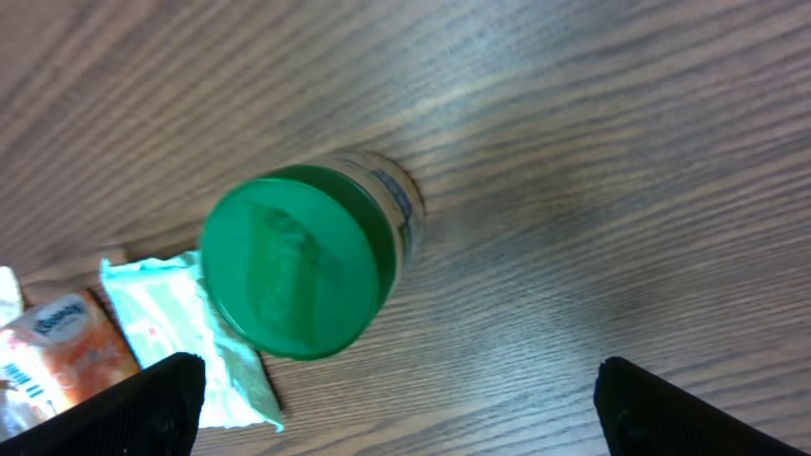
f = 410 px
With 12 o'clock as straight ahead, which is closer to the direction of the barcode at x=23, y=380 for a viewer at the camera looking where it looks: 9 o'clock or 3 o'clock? 9 o'clock
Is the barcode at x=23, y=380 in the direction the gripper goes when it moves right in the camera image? No
